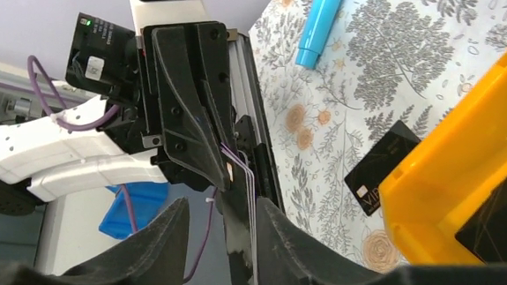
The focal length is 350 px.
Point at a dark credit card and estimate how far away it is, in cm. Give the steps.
Position in the image: (398, 142)
Edge pixels: (356, 199), (414, 134)
Apparent span = sqrt((414 - 356)**2 + (199 - 134)**2) = 87 px
True span ~ 8.5 cm
Depth = focal length * true span / apparent span = 350 * 8.5 / 87 = 34.2 cm
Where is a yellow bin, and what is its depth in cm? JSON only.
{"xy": [439, 185], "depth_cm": 24.7}
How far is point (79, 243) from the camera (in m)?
2.268
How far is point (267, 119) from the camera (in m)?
0.533
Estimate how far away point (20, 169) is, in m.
0.439
